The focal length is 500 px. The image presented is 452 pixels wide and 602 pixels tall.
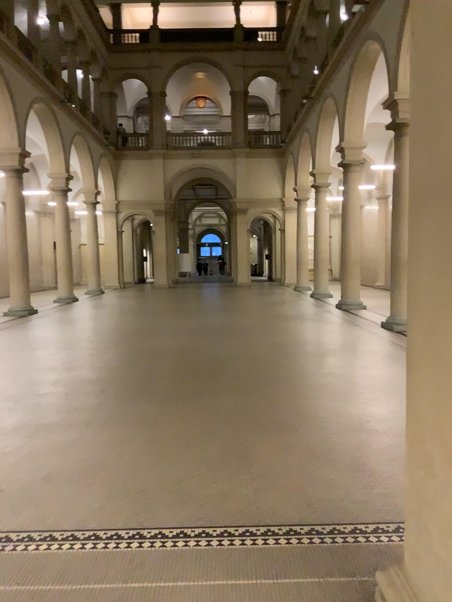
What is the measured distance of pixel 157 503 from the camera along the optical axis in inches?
123

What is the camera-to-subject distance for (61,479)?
3496mm

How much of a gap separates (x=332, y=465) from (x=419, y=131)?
8.47 feet

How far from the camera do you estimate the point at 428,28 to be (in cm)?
169

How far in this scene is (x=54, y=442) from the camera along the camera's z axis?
13.7 feet

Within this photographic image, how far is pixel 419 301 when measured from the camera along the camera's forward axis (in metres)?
1.89

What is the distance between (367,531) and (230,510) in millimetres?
796

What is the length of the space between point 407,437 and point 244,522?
4.45ft

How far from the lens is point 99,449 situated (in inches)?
158

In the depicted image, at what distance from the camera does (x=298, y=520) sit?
2912mm

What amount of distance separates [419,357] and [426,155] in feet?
2.43

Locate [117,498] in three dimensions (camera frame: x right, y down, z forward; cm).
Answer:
(-69, 131, 320)

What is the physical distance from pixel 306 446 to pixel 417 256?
2.49 m

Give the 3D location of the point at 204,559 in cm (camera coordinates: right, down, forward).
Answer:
(-10, 135, 255)

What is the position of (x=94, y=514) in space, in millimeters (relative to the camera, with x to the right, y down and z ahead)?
(-786, 1326, 3004)

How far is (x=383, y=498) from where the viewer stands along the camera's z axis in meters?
3.14

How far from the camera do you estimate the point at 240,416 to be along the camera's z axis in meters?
4.71
